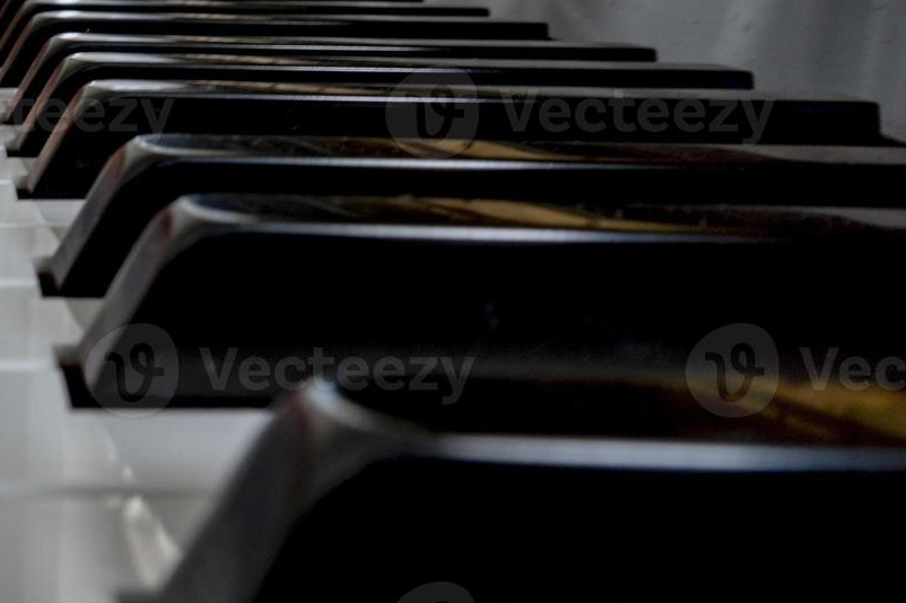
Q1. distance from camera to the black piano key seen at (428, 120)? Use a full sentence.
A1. The black piano key seen at (428, 120) has a depth from the camera of 241 mm.

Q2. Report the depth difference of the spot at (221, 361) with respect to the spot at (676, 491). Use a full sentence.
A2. The distance from the camera to the spot at (221, 361) exceeds that to the spot at (676, 491) by 44 mm.

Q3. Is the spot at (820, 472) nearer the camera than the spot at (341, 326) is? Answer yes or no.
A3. Yes

